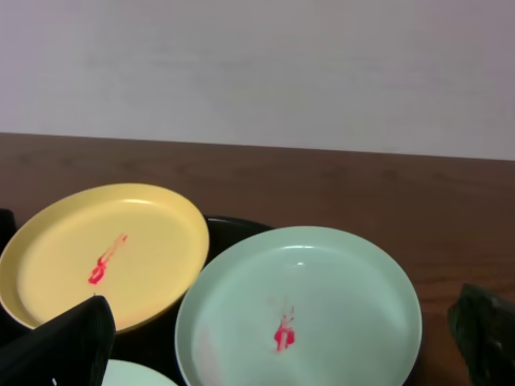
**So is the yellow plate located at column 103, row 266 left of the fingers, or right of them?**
left

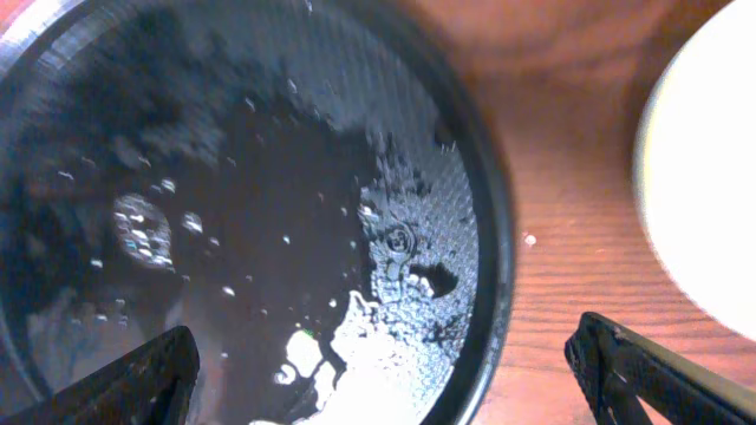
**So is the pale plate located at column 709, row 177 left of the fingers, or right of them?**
right

